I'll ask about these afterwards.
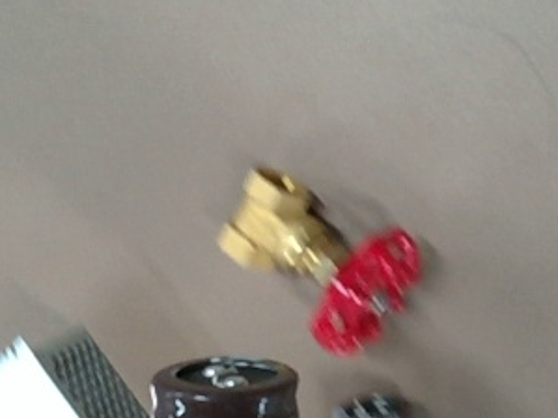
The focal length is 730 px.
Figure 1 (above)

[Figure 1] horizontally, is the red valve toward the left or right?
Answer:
Right
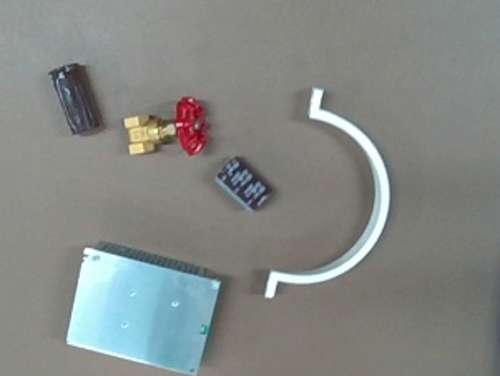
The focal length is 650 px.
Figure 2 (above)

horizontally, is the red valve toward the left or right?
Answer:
Left
